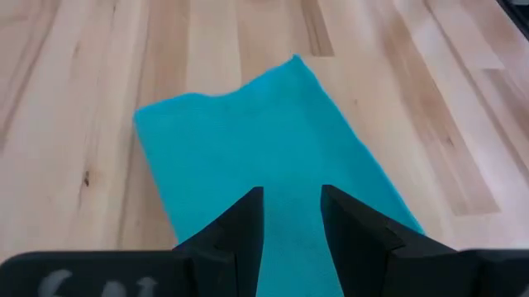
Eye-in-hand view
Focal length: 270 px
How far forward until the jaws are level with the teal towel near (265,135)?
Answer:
About 9.0 cm, forward only.
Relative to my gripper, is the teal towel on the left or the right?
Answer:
Going by the photo, left.
